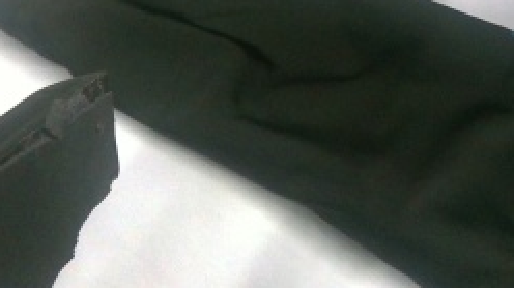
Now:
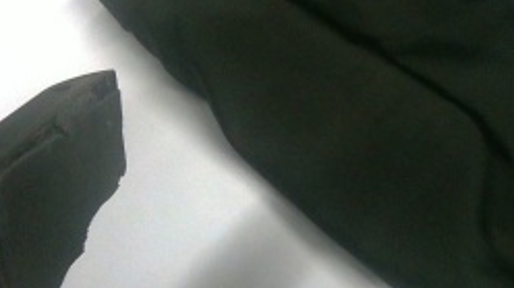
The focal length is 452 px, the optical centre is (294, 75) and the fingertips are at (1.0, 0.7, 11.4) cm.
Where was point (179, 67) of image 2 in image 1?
[43, 49]
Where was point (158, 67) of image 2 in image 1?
[34, 54]
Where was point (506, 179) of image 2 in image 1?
[265, 76]
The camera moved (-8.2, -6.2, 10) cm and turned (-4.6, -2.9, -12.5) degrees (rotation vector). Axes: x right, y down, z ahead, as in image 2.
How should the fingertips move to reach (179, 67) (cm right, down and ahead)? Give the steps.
Match in image 1: (43, 49)
Lens distortion: small
With the camera's turn undone = (43, 49) rotated by (4.6, 2.9, 12.5) degrees = (84, -37)
Parallax in y = -37 - 67 = -104 px
Pixels from centre = -37 - 75 = -112 px
Depth = (focal length * move down - pixels from centre * move ahead) / parallax = (452 * (-6.2) - (-112) * 10) / (-104) = (-2802.4 - (-1120)) / (-104) = -1682.4 / (-104) = 16.2 cm
Right of the camera = (x - centre x) * depth / focal length = (179 - 294) * 16.2 / 452 = -4.1 cm
Down from the camera = (y - centre y) * depth / focal length = (67 - 75) * 16.2 / 452 = -0.3 cm
From the fingertips = (right, down, depth) - fingertips = (-4.1, -0.3, 16.2) - (1.0, 0.7, 11.4) = (-5.1, -1.0, 4.8) cm
Between the fingers? no
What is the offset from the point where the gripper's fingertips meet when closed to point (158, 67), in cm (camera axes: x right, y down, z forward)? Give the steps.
Match in image 1: (34, 54)
Lens distortion: small
With the camera's turn undone = (34, 54) rotated by (4.6, 2.9, 12.5) degrees = (75, -34)
Parallax in y = -34 - 67 = -101 px
Pixels from centre = -34 - 75 = -109 px
Depth = (focal length * move down - pixels from centre * move ahead) / parallax = (452 * (-6.2) - (-109) * 10) / (-101) = (-2802.4 - (-1090)) / (-101) = -1712.4 / (-101) = 17.0 cm
Right of the camera = (x - centre x) * depth / focal length = (158 - 294) * 17.0 / 452 = -5.1 cm
Down from the camera = (y - centre y) * depth / focal length = (67 - 75) * 17.0 / 452 = -0.3 cm
From the fingertips = (right, down, depth) - fingertips = (-5.1, -0.3, 17.0) - (1.0, 0.7, 11.4) = (-6.1, -1.0, 5.6) cm
Between the fingers? no
